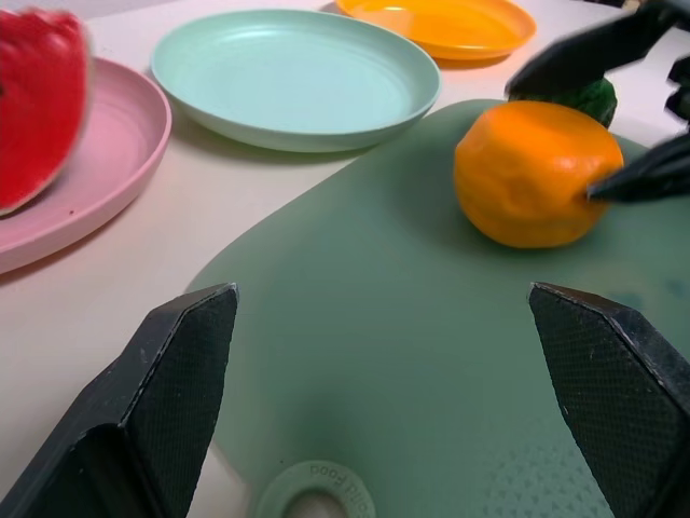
How much is the width of the round orange (centimetres)?

5.6cm

